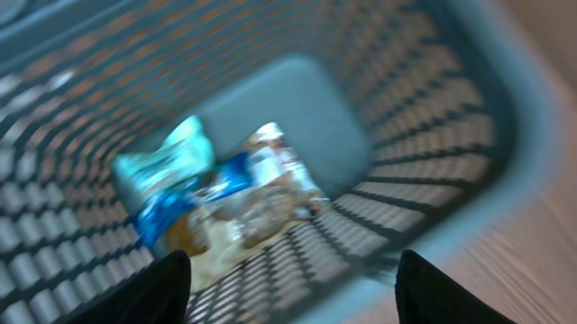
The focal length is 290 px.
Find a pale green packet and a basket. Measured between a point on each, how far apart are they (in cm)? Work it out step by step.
Pale green packet: at (155, 170), depth: about 39.7 cm
Basket: at (365, 72), depth: about 35.3 cm
Offset in the image plane: about 29.9 cm
Depth offset = 39.7 - 35.3 = 4.4 cm
Total distance = sqrt(offset in the image plane^2 + depth offset^2) = sqrt(29.9^2 + 4.4^2) = 30.2 cm
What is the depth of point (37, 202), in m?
0.283
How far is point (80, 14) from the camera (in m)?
0.216
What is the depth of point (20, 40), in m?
0.210
